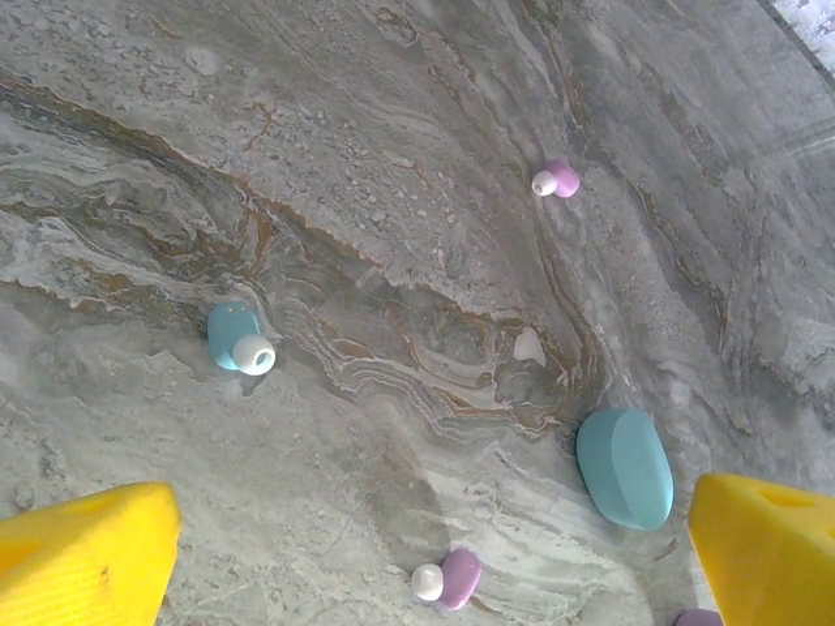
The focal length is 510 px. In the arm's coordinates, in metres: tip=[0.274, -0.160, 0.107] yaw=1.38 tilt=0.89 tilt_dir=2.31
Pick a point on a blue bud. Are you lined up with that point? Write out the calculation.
Blue bud: at (239, 338)
Where the gripper would land, going straight down: (262, 473)
Offset right in the image ~ -0.015 m
Offset up in the image ~ 0.041 m
Image right, in the arm's axes = (cos(yaw), sin(yaw)) = (cos(1.38), sin(1.38)) = (0.190, 0.982)
Image up, in the arm's axes = (-sin(yaw), cos(yaw)) = (-0.982, 0.190)
Move = offset right * image right + offset up * image up = -0.015 * (0.190, 0.982) + 0.041 * (-0.982, 0.190) = (-0.043, -0.007) m
Goal = tip + move = (0.274, -0.160) + (-0.043, -0.007) = (0.231, -0.167) m
Distance to move = sqrt((-0.043)**2 + (-0.007)**2) = 0.044 m
Lined up (within 0.02 m)? 0.044 >= 0.02, so no
